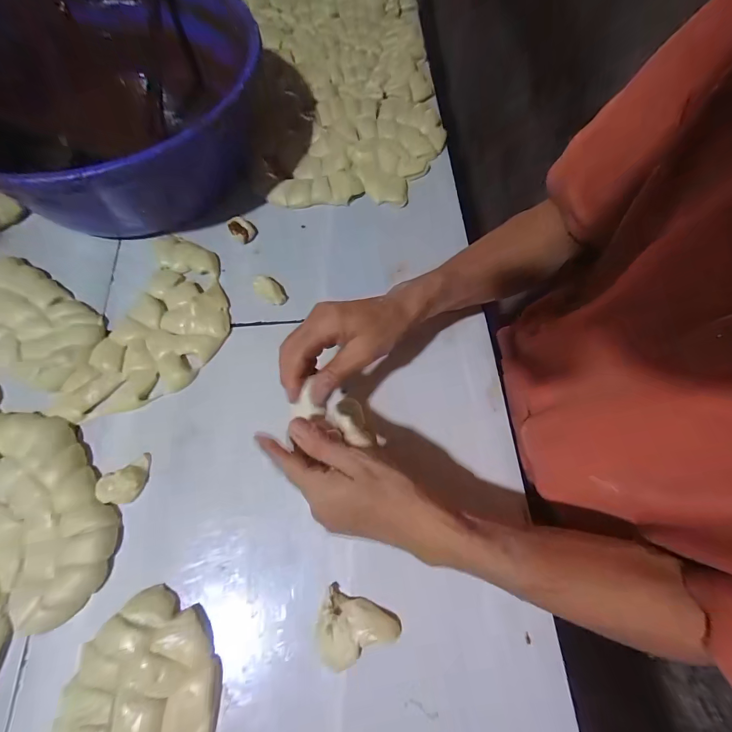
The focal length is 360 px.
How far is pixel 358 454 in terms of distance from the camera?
0.272 metres

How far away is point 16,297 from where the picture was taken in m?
0.446

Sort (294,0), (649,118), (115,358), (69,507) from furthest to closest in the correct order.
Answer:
(294,0) → (115,358) → (69,507) → (649,118)

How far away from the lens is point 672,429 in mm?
225

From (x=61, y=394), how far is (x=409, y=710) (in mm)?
690

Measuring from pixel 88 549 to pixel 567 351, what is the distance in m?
0.496

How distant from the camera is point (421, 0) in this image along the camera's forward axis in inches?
29.56

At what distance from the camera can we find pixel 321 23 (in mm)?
680

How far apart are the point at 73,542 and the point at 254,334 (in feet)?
0.924

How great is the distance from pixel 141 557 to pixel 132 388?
0.334 metres

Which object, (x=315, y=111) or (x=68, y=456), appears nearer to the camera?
(x=68, y=456)

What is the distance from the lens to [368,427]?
0.407 meters

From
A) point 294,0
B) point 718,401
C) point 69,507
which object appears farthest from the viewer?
point 294,0

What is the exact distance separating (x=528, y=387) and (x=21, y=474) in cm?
54.7

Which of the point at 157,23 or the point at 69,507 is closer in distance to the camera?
the point at 69,507

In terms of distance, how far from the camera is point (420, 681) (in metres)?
0.607

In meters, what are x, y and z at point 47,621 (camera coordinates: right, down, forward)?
(-0.287, 0.230, 0.320)

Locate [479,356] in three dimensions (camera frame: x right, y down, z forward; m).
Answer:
(0.139, -0.011, 0.433)

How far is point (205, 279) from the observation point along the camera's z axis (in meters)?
0.474

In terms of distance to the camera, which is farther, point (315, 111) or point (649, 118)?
point (315, 111)

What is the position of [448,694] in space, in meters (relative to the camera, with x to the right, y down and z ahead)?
(0.137, 0.543, 0.587)

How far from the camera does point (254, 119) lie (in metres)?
0.569

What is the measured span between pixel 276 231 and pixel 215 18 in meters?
0.311
